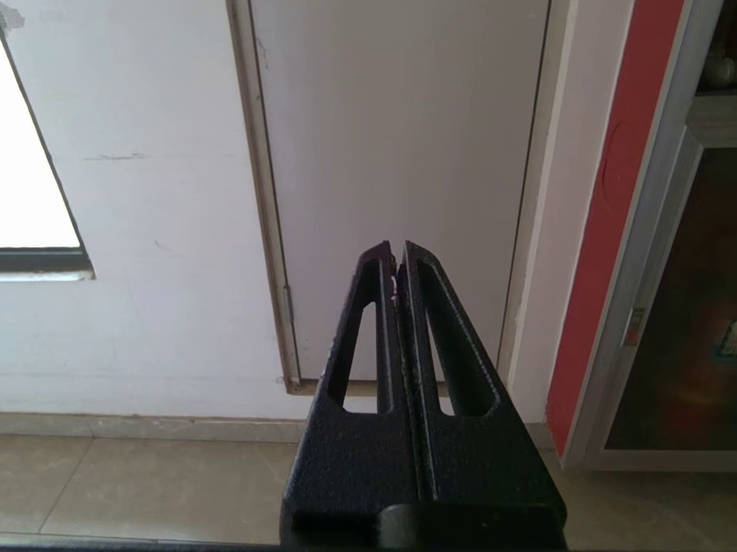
<question>Farther one, point (x=151, y=418) or point (x=683, y=412)?</question>
<answer>point (x=151, y=418)</answer>
<question>between point (x=296, y=262) and point (x=590, y=185) which is further from camera</question>
<answer>point (x=296, y=262)</answer>
<question>Which of these two is further from the camera: point (x=731, y=516), point (x=349, y=45)?</question>
<answer>point (x=731, y=516)</answer>
